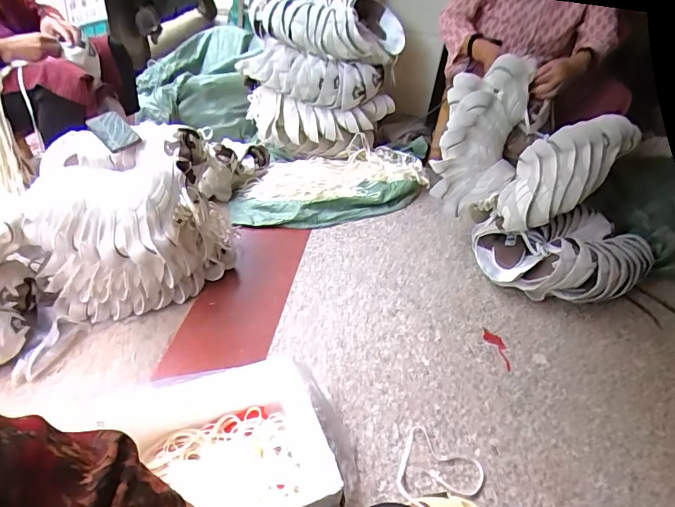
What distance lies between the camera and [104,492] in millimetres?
243

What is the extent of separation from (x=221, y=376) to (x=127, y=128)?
2.332 feet

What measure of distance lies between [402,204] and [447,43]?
486 mm

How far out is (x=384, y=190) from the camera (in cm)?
147.7

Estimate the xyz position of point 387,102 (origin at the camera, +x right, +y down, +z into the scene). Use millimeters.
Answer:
(152, -461, 1389)

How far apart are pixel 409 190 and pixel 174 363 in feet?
2.920

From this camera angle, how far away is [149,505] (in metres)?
0.256

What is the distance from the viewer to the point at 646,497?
2.805ft

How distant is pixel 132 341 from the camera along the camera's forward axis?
1.067 m

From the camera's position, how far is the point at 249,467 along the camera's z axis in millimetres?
784

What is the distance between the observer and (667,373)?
1.081m

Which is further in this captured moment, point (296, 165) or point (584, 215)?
point (296, 165)

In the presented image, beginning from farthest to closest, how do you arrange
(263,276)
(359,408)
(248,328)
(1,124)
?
(1,124) → (263,276) → (248,328) → (359,408)

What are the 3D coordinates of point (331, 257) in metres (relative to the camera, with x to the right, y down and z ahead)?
(-0.016, 0.012, 1.292)

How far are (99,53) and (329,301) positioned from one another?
1.264 meters

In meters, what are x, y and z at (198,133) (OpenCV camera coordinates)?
(-0.343, -0.297, 1.124)

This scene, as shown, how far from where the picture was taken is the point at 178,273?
1089mm

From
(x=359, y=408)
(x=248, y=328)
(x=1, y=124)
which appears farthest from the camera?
(x=1, y=124)

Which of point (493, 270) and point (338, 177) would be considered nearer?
point (493, 270)

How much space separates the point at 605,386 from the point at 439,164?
65.8 centimetres

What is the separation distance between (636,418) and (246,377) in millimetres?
834

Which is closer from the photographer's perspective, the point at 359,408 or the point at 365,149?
the point at 359,408

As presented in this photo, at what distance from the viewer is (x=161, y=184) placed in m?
0.975
